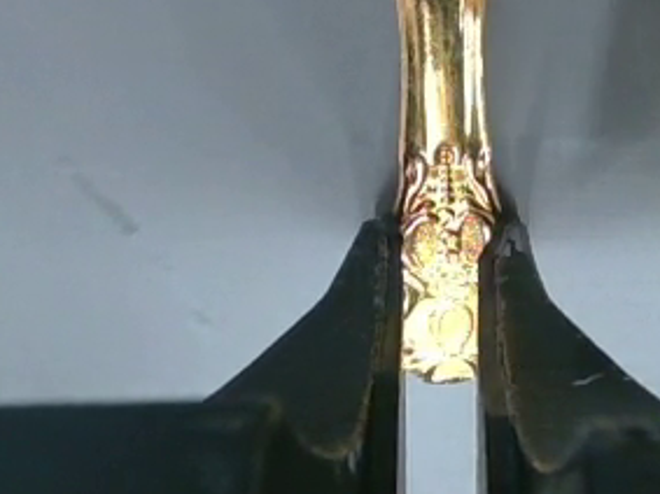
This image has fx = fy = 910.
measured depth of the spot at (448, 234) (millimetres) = 135
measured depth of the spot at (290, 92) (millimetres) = 131
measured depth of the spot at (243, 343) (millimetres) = 189
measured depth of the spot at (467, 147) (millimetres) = 129
